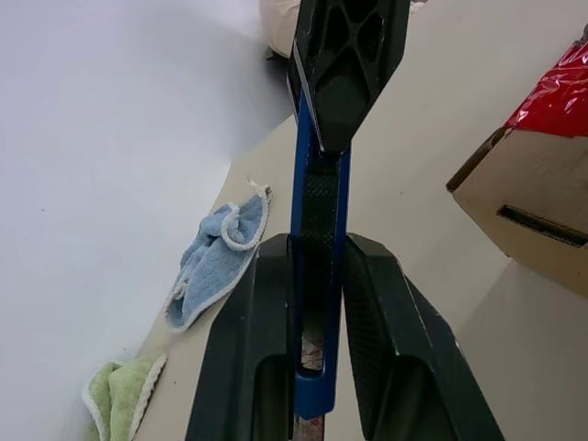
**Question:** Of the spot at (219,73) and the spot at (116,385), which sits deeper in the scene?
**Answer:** That's the spot at (219,73).

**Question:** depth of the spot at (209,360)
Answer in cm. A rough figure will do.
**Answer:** Estimated at 6 centimeters.

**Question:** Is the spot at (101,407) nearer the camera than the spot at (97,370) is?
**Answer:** yes

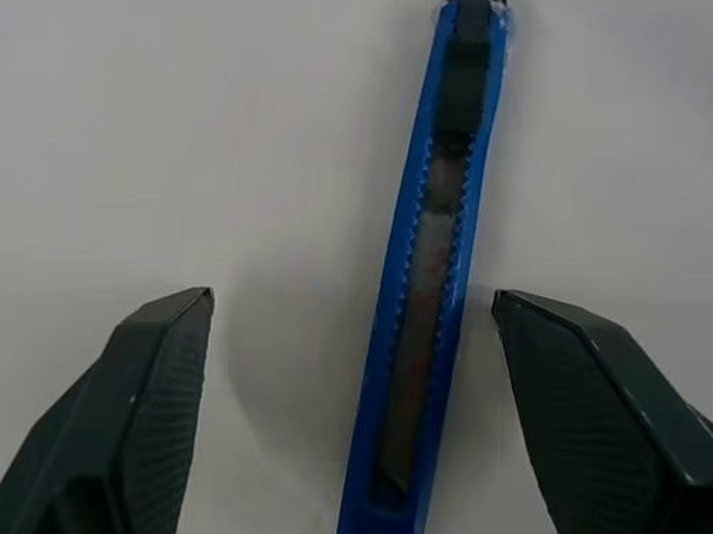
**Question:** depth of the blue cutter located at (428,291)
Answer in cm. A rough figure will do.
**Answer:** Estimated at 10 centimeters.

